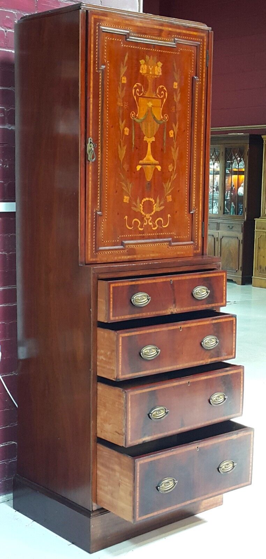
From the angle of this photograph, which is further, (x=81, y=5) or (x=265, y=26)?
(x=265, y=26)

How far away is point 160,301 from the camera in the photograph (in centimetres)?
254

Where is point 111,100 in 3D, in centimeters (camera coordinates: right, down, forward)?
(-8, -62, 248)

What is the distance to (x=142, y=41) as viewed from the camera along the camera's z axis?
8.29ft

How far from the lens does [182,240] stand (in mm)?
2803

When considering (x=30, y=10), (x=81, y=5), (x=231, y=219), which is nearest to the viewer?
(x=81, y=5)

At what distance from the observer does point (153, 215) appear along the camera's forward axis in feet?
8.80

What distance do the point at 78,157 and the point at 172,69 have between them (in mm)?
530

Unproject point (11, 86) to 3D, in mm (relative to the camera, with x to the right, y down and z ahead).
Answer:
(-484, -768, 2822)

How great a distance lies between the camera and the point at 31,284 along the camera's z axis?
2.76 metres

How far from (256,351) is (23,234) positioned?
132 inches

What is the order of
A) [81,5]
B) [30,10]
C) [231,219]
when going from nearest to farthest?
[81,5], [30,10], [231,219]

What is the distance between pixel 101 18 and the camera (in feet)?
7.88

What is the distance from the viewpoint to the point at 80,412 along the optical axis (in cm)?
254

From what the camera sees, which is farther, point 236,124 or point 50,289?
point 236,124

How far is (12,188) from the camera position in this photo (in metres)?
2.88

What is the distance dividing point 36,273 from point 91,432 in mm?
646

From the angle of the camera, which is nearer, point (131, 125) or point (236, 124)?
point (131, 125)

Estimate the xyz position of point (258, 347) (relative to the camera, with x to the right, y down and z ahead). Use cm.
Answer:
(103, 56, 585)

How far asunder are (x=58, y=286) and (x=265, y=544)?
1.24m

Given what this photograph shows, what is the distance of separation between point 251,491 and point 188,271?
107 cm

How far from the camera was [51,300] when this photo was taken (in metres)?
2.65

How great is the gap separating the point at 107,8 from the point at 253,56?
7637mm
